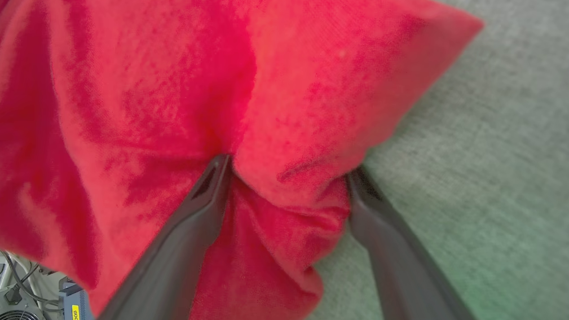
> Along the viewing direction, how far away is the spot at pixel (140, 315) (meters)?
Estimated at 0.056 m.
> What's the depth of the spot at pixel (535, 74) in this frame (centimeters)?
Around 6.2 cm.
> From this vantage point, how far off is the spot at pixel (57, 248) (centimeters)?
Roughly 13.1 cm.
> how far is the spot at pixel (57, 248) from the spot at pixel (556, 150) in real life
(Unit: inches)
It's about 7.5 in.
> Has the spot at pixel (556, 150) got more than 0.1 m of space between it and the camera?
No.
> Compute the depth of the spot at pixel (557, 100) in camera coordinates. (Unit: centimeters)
6.0 cm, roughly.
